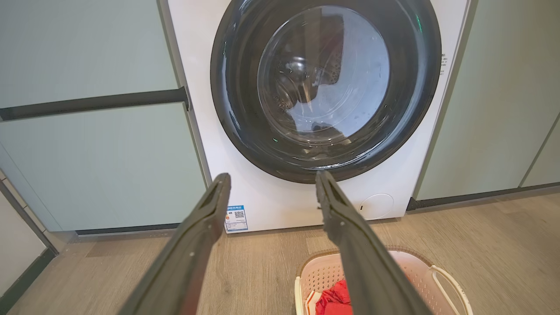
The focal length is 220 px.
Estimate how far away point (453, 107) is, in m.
0.546
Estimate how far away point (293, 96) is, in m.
0.503
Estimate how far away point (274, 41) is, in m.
0.433
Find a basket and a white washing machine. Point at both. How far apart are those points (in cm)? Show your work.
Basket: pixel (321, 272), depth ≈ 49.4 cm
White washing machine: pixel (316, 75), depth ≈ 48.3 cm
Difference across the image ≈ 45.4 cm
Depth difference = 49.4 − 48.3 = 1.1 cm
Distance = √(difference across the image² + depth difference²) = √(45.4² + 1.1²) = 45.4 cm
